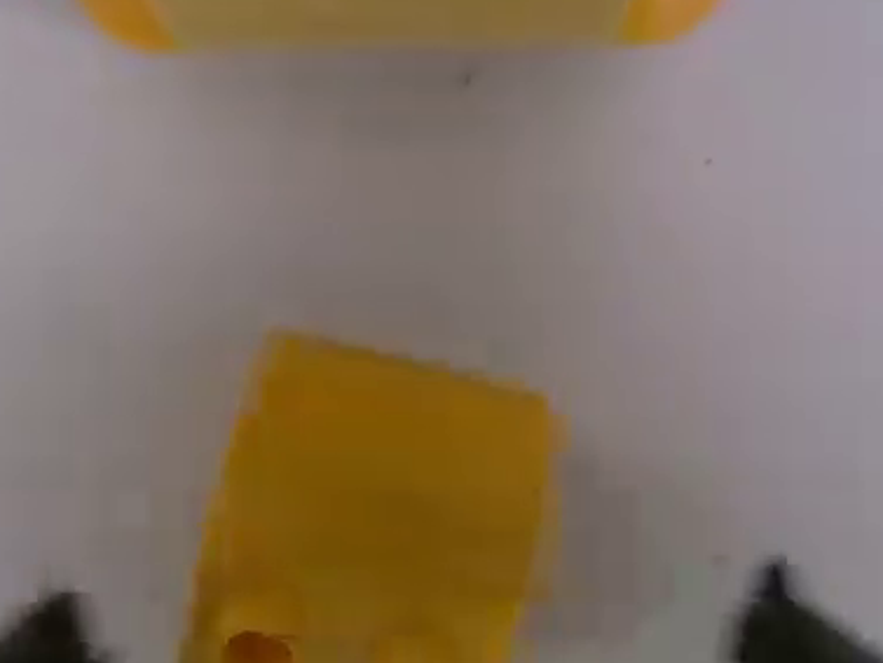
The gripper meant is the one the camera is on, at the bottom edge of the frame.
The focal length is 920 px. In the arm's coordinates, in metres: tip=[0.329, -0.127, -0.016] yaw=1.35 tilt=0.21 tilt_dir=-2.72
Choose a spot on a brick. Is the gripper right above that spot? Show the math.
Brick: at (375, 537)
Going straight down, the gripper lands at: (399, 643)
Offset right in the picture: about -0.001 m
Offset up in the picture: about 0.015 m
Picture right, in the arm's axes = (cos(yaw), sin(yaw)) = (cos(1.35), sin(1.35)) = (0.219, 0.976)
Picture up, in the arm's axes = (-sin(yaw), cos(yaw)) = (-0.976, 0.219)
Move = offset right * picture right + offset up * picture up = -0.001 * (0.219, 0.976) + 0.015 * (-0.976, 0.219) = (-0.015, 0.002) m
Target = tip + move = (0.329, -0.127) + (-0.015, 0.002) = (0.314, -0.125) m
Length of the move = sqrt((-0.015)^2 + 0.002^2) = 0.015 m
Lined up (within 0.02 m)? 0.015 < 0.02, so yes
